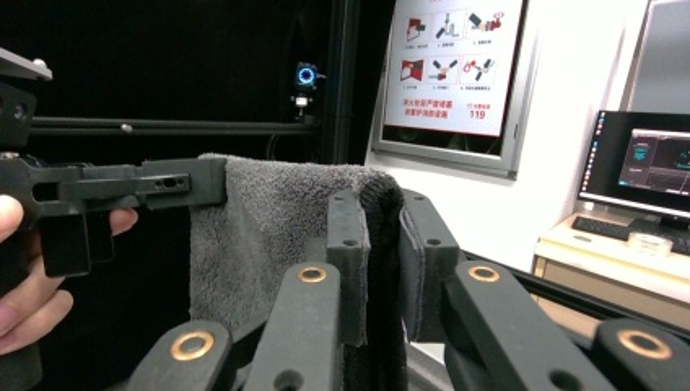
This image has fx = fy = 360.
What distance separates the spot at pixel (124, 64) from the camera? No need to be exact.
I'd estimate 92 cm.

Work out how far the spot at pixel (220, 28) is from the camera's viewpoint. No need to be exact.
107 cm.

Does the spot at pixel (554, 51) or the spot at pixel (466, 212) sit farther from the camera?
The spot at pixel (466, 212) is further.

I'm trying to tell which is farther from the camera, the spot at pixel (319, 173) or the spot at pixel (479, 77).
The spot at pixel (479, 77) sits farther back.

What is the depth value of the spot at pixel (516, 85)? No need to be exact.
It's 114 cm away.

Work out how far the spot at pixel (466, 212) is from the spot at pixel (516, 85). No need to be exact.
Around 47 cm, point to point.

